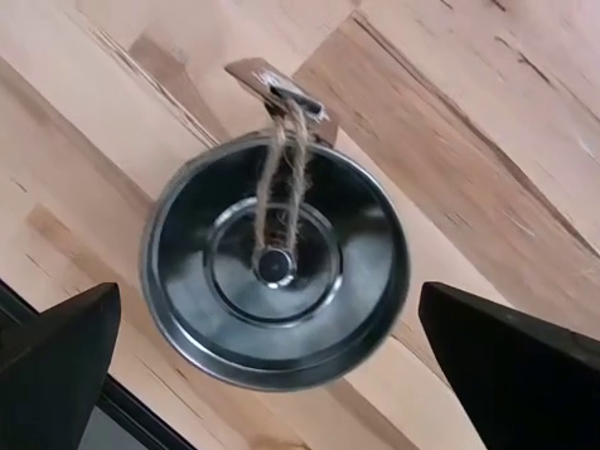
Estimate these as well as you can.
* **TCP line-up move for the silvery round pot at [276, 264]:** 0.0 cm to the left / 0.6 cm up
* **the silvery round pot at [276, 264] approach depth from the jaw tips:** 1.0 cm
